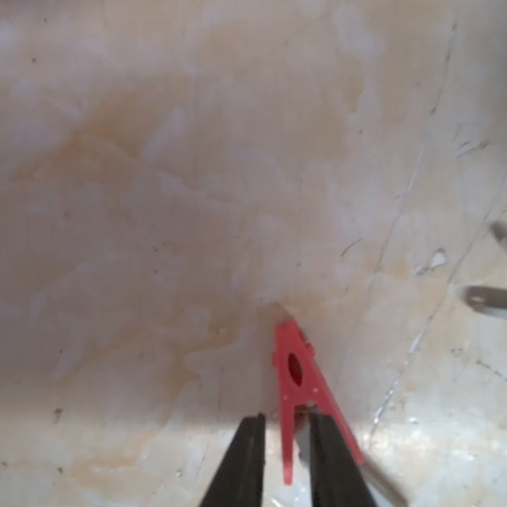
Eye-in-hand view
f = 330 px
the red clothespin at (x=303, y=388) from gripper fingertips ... 3.0 centimetres
